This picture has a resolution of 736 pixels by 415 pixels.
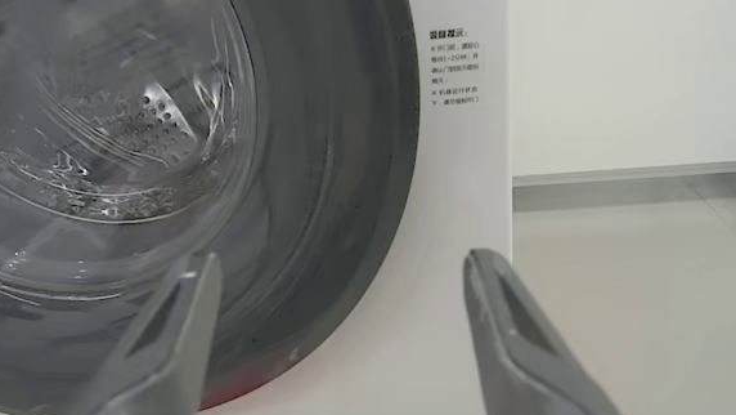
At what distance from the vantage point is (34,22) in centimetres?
41.7

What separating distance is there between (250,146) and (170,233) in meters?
0.09

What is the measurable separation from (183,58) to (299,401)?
0.885ft

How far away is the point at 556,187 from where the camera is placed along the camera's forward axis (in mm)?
1137

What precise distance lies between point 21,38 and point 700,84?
918mm

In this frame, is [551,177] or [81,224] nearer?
[81,224]

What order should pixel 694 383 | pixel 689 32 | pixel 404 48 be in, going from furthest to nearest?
pixel 689 32, pixel 694 383, pixel 404 48

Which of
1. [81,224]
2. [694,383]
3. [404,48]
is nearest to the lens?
[404,48]

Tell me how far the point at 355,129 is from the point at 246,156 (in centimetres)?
8.0

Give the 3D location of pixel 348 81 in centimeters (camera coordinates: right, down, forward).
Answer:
(-1.1, -7.1, 36.7)

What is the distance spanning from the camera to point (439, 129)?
1.318 feet

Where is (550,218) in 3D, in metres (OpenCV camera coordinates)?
(0.322, 0.020, 1.126)

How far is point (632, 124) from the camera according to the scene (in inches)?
39.38

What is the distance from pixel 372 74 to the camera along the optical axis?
36.2 cm

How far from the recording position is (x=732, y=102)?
98.8cm

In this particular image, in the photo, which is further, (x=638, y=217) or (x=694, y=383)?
(x=638, y=217)

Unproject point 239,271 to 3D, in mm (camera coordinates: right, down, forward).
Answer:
(-86, 43, 426)

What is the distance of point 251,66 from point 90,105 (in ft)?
0.46

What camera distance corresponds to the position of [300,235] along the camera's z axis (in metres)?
0.41

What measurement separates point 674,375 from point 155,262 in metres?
0.61

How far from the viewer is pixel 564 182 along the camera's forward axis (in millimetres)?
1050

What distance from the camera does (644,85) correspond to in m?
0.97

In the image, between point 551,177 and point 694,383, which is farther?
point 551,177
